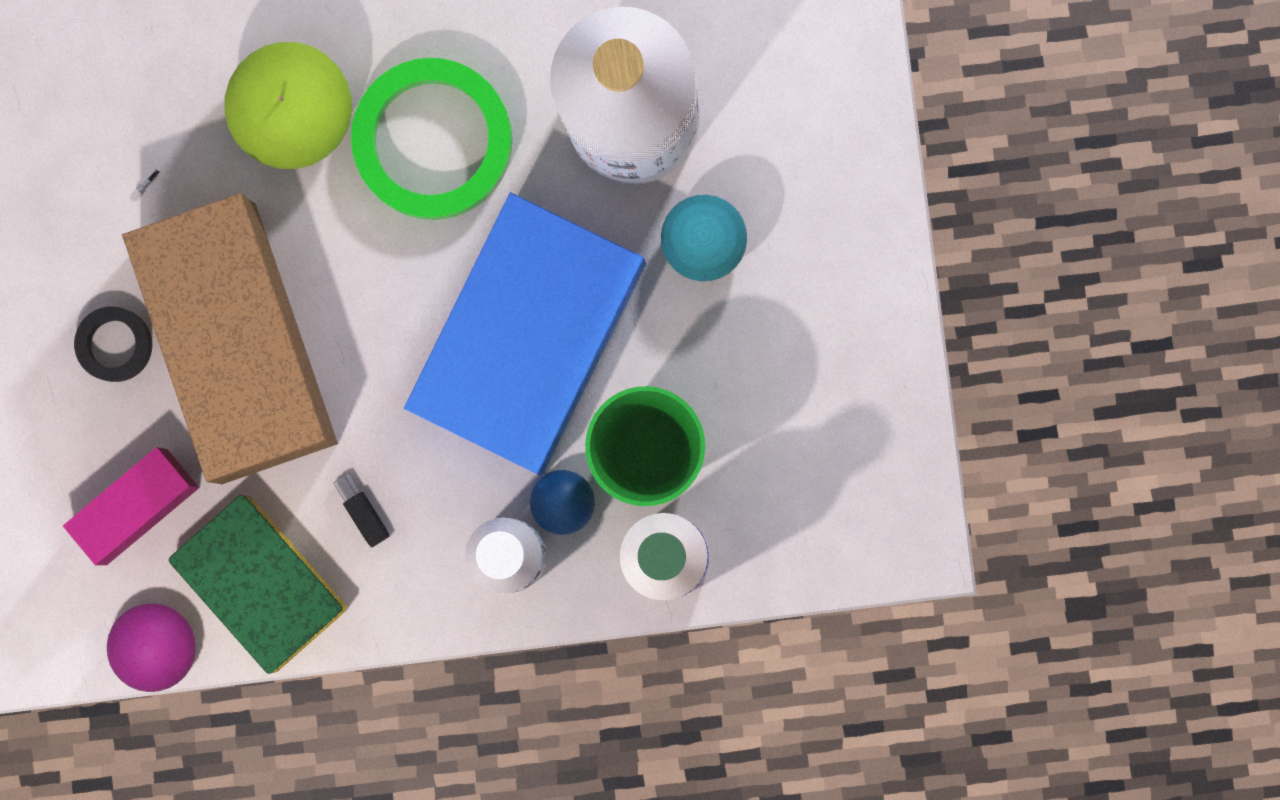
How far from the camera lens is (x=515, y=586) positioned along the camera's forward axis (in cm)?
278.3

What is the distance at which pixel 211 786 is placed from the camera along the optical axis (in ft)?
11.39

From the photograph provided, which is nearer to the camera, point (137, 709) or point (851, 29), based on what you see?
point (851, 29)

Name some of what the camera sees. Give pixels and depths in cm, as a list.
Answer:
- box (525, 334): 281.3 cm

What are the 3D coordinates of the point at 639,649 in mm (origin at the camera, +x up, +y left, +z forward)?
(-199, 0, 3467)

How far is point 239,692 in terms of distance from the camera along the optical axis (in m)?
3.48

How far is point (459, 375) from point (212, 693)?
29.26 inches

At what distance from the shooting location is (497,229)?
2816 mm

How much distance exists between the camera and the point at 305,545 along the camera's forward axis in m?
2.87

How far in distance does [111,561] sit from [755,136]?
51.0 cm

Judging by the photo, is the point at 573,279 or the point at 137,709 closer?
the point at 573,279

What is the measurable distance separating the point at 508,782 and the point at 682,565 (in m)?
0.81

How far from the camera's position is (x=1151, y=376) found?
3464 millimetres

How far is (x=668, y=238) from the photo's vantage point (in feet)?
9.28

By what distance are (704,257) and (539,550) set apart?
21.9cm

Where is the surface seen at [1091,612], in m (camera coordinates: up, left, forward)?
(-0.169, -0.359, 3.458)

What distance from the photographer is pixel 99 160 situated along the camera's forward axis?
113.63 inches
